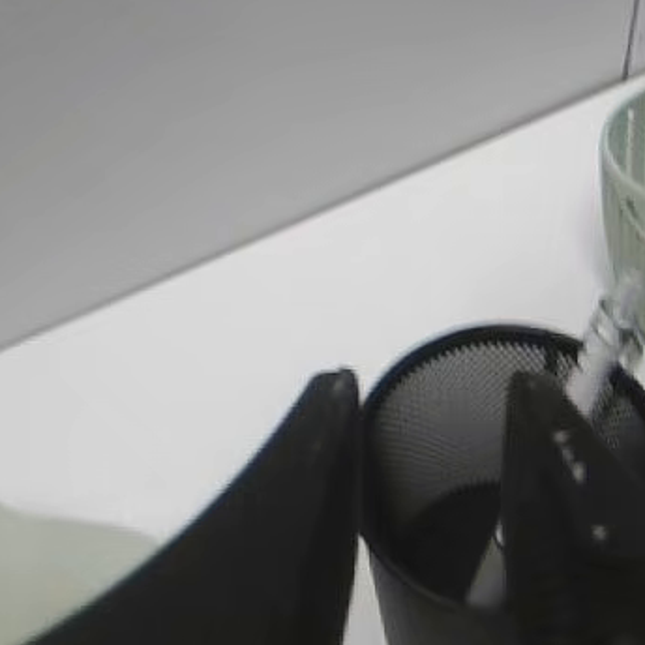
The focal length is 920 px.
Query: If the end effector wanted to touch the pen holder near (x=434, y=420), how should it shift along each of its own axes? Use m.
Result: Right by 0.003 meters, down by 0.082 meters, forward by 0.125 meters.
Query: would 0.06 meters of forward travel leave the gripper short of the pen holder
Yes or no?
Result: Yes.
